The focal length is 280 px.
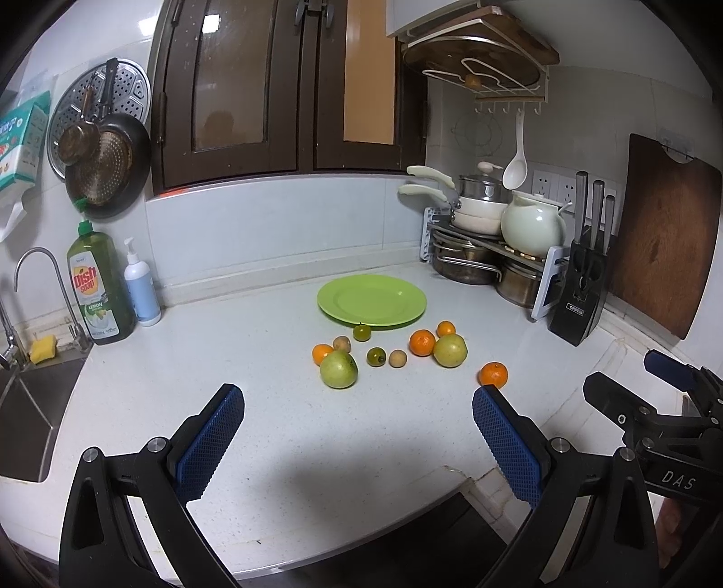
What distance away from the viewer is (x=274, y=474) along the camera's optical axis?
24.3 cm

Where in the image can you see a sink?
(27,407)

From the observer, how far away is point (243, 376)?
1.226ft

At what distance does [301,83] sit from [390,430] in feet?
2.490

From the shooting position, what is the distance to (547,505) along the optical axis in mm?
42

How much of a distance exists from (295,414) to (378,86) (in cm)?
83.1

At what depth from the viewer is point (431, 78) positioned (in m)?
0.628

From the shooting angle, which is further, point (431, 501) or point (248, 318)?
point (248, 318)

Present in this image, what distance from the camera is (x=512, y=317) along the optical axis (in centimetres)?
54.5

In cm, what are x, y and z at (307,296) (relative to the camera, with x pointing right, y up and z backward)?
(-11.0, 2.2, -60.6)

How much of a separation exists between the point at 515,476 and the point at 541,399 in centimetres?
35.5

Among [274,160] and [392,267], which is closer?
[274,160]

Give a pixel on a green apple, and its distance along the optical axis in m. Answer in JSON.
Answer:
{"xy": [339, 369], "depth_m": 0.346}

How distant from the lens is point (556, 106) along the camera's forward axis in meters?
0.445

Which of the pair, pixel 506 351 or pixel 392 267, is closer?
pixel 506 351

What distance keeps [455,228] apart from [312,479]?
65.5 centimetres

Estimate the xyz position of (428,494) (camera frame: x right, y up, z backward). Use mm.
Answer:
(70, -189, -226)

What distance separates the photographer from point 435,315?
54.7 cm

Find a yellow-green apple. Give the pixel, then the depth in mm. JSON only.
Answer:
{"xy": [449, 351], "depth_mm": 385}

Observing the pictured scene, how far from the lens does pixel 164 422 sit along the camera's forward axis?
0.278 metres

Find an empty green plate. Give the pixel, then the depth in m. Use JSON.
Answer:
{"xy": [372, 300], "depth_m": 0.583}
